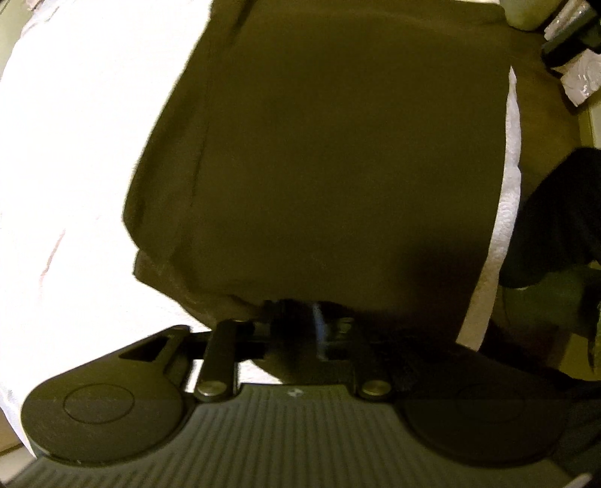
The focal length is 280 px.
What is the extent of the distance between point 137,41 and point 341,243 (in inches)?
14.47

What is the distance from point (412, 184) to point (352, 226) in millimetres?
45

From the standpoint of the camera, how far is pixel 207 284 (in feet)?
0.632

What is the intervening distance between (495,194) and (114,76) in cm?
42.7

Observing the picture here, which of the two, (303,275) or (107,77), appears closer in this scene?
(303,275)

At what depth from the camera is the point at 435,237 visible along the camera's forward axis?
0.514 feet

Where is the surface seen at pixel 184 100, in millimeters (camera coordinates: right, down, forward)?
(-97, -126, 199)

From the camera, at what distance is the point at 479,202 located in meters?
0.150

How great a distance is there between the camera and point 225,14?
0.185 metres

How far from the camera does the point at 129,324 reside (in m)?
0.242

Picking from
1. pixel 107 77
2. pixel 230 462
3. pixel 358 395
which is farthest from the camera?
pixel 107 77

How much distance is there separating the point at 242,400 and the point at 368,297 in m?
0.124

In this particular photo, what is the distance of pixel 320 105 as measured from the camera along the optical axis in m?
0.171

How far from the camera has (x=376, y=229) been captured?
16.6cm

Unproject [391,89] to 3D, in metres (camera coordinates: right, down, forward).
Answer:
(0.061, -0.107, 0.159)

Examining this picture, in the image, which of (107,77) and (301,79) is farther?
(107,77)

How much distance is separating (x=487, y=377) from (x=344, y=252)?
12.3 centimetres

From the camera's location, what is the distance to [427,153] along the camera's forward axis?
0.156m

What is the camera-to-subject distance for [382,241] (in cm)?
16.6

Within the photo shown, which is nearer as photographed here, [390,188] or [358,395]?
[358,395]

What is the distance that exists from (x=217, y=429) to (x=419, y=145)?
17.6cm

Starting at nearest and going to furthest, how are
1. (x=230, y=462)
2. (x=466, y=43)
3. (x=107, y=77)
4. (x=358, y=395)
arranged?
(x=230, y=462), (x=358, y=395), (x=466, y=43), (x=107, y=77)

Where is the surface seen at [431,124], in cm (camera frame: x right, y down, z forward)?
(8.5, -8.1, 15.4)
